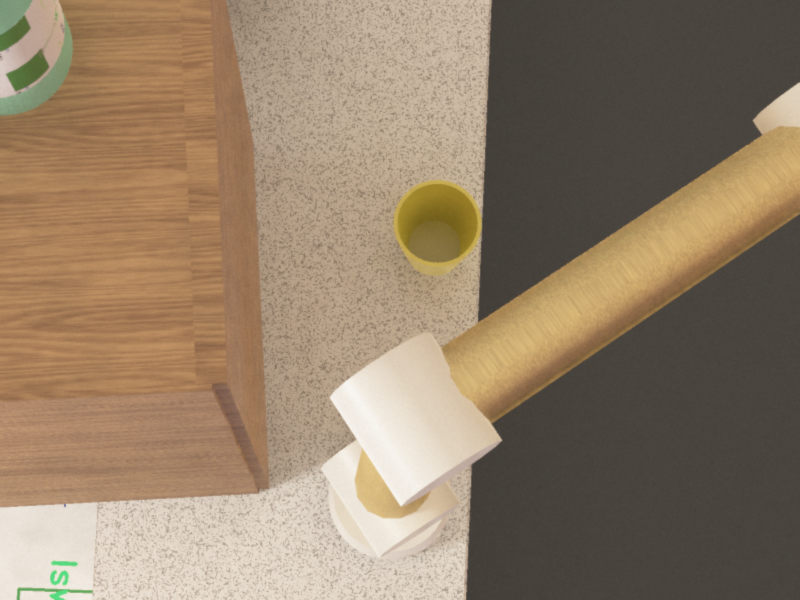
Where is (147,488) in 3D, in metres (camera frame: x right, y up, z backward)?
(-0.190, -0.142, -1.945)

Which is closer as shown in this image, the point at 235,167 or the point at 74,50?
the point at 74,50

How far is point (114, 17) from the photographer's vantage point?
4.761 ft

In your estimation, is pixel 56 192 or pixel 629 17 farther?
pixel 629 17

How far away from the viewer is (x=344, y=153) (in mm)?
2084

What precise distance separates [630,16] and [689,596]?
629mm

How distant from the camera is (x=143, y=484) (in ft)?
6.276

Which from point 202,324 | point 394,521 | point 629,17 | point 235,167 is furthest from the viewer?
point 629,17

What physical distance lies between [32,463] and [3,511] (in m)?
0.314

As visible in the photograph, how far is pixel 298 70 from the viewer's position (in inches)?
82.46

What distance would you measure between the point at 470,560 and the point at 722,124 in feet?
1.784

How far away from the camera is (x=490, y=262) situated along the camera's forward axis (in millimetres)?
2764

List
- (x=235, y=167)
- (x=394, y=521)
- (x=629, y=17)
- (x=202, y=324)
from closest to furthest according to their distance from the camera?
(x=202, y=324) < (x=235, y=167) < (x=394, y=521) < (x=629, y=17)

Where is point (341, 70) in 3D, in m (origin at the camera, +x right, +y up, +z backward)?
(-0.047, 0.186, -2.095)

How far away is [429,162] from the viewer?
208.3 centimetres

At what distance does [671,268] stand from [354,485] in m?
0.378

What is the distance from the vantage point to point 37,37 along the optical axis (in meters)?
1.343

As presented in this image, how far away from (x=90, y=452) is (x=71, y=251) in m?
0.286

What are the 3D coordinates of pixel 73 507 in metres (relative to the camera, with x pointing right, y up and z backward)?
(-0.257, -0.163, -2.033)

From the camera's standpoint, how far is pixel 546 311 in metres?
1.593

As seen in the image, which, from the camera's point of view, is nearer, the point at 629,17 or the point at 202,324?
the point at 202,324

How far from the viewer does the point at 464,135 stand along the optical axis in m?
2.087

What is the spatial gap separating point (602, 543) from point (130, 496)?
0.837 metres
